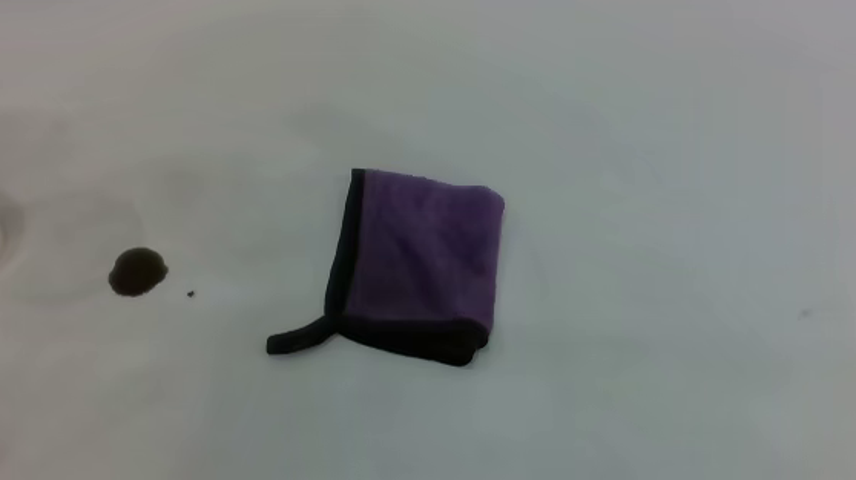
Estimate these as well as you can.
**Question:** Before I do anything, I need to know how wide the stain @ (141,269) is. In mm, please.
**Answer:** A gripper closing on the stain @ (141,269) needs an opening of about 34 millimetres.

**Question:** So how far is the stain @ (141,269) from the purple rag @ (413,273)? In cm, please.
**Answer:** The estimated distance from the purple rag @ (413,273) to the stain @ (141,269) is 17.0 centimetres.

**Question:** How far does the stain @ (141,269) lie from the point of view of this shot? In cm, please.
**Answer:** Measured from the camera, the stain @ (141,269) is 58.5 centimetres away.

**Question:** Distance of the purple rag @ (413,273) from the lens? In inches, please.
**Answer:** Looking through the camera, the purple rag @ (413,273) is about 22.5 inches away.

